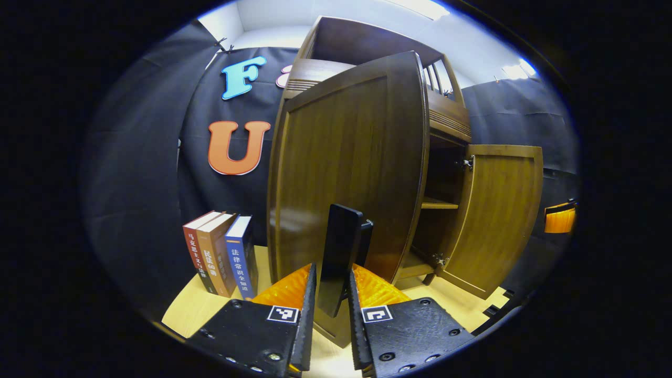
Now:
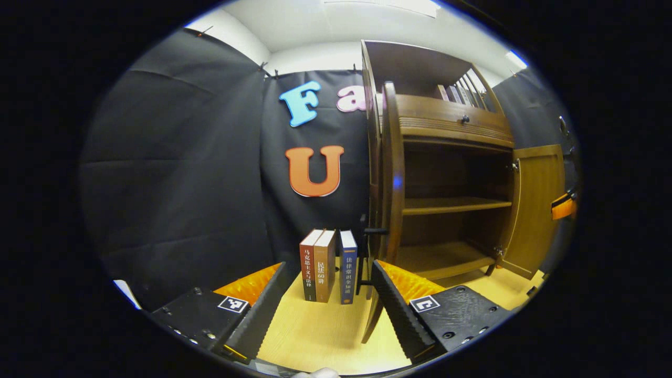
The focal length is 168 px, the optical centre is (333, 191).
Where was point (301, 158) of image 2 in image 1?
[223, 132]
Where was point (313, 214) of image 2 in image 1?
[228, 194]
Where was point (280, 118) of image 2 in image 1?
[215, 90]
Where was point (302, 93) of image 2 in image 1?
[245, 67]
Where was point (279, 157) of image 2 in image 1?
[202, 130]
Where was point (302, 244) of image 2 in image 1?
[186, 227]
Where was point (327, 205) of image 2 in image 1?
[243, 186]
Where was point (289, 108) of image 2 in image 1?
[226, 81]
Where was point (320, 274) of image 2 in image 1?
[210, 264]
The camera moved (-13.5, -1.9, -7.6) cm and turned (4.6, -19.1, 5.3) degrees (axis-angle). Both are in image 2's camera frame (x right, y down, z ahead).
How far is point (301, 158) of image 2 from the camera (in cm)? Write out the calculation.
Same point in image 1: (223, 132)
Lens distortion: too large to triangulate
Estimated depth ~ 84.7 cm
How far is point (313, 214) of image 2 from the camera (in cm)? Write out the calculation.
Same point in image 1: (228, 194)
Lens distortion: too large to triangulate
Estimated depth ~ 87.8 cm
